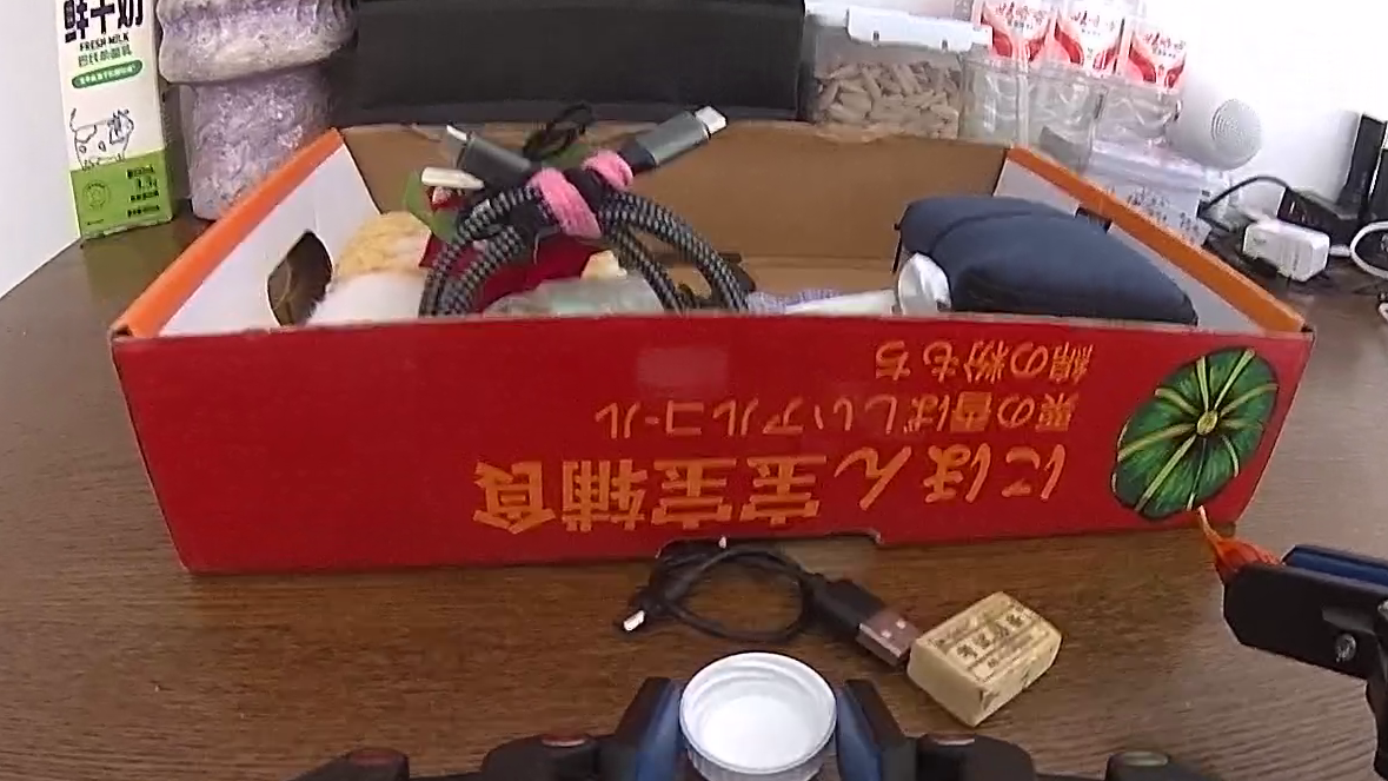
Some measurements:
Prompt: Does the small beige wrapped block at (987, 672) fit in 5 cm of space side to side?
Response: Yes.

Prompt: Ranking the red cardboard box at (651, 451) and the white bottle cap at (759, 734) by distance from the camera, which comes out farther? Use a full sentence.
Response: From the camera's viewpoint, the farther of the red cardboard box at (651, 451) and the white bottle cap at (759, 734) is the red cardboard box.

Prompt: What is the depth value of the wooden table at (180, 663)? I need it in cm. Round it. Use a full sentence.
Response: The distance between the lens and the wooden table at (180, 663) is 18 cm.

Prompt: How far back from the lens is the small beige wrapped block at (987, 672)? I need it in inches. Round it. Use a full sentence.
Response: In this image, the depth of the small beige wrapped block at (987, 672) is roughly 7 in.

